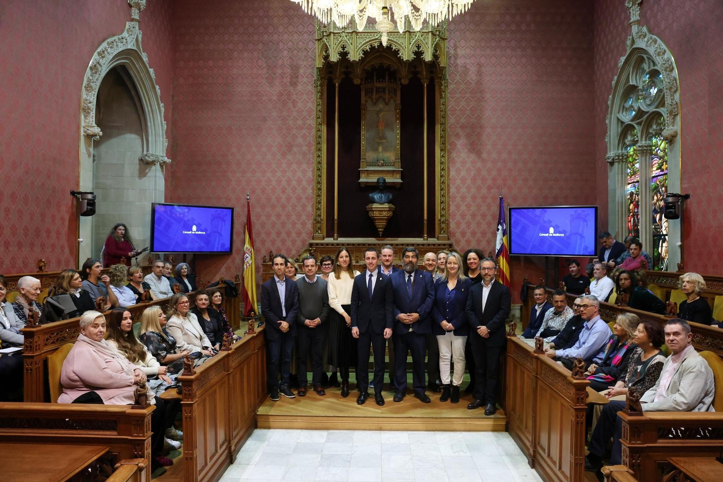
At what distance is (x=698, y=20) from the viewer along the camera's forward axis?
6633mm

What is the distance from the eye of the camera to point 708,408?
128 inches

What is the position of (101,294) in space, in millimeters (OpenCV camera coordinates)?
(-2654, 546, 5492)

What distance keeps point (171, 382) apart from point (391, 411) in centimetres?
201

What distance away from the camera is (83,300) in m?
4.94

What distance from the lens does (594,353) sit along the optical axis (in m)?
4.62

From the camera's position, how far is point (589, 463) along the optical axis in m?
3.71

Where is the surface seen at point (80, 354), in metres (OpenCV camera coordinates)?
(-1.89, 0.76, 3.63)

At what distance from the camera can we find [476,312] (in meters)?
5.14

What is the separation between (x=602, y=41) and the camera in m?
9.35

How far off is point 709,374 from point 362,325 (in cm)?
290

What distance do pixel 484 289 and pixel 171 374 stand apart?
2903 millimetres

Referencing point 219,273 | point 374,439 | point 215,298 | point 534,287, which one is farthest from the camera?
point 219,273

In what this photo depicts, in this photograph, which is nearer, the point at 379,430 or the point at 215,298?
the point at 379,430

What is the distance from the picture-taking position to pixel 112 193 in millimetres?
9258

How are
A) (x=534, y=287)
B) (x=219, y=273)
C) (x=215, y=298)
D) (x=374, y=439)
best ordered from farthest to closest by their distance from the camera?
(x=219, y=273)
(x=534, y=287)
(x=215, y=298)
(x=374, y=439)

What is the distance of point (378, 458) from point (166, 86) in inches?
313

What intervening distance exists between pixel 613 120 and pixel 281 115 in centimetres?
577

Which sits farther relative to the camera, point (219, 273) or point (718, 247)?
point (219, 273)

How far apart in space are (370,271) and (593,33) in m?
7.26

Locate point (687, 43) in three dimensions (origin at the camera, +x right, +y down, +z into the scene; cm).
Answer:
(417, -253, 689)

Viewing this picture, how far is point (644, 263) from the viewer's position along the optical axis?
23.4 feet

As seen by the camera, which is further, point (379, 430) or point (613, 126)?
point (613, 126)
